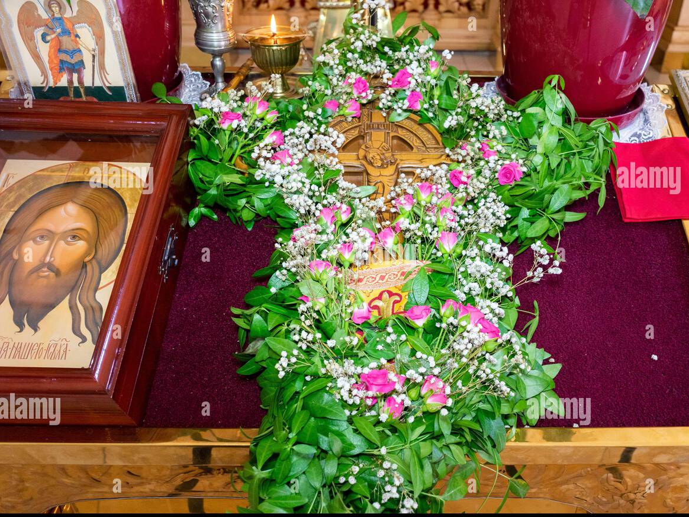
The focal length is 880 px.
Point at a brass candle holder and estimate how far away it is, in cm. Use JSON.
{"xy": [276, 54], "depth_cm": 113.7}
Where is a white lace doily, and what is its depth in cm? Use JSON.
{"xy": [638, 125], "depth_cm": 115.7}
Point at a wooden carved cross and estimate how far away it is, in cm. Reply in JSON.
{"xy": [386, 149], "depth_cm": 107.5}
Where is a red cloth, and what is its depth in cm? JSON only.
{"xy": [660, 181], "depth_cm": 107.9}
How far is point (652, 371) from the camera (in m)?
0.91
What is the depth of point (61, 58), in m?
1.05
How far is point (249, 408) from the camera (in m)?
0.87
